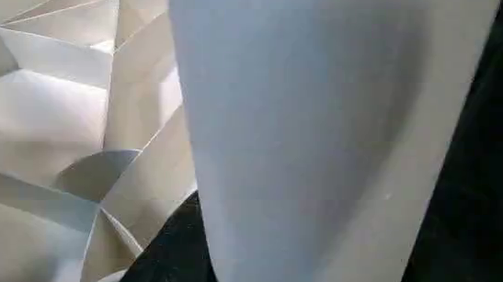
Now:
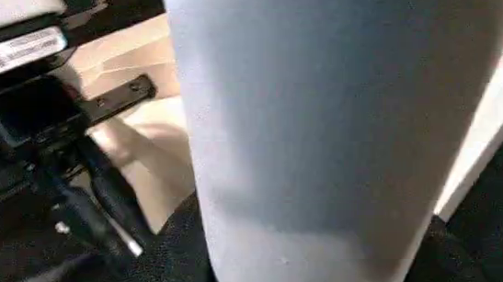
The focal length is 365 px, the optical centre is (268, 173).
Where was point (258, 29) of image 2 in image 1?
out of view
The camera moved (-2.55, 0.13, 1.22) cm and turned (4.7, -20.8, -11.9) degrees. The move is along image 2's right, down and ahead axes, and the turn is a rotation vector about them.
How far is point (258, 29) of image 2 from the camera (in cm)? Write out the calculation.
In image 1: out of view, so can't triangulate
Estimated depth ≈ 4.4 cm
